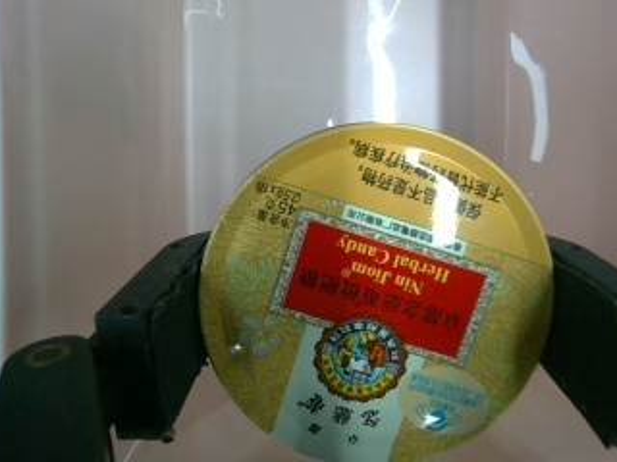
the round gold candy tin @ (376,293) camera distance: 7.8 centimeters
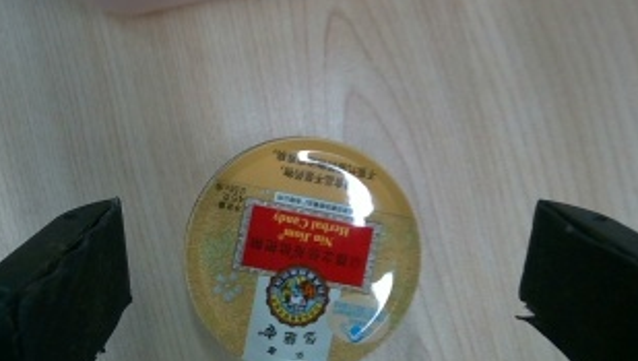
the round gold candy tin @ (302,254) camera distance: 13.1 centimeters
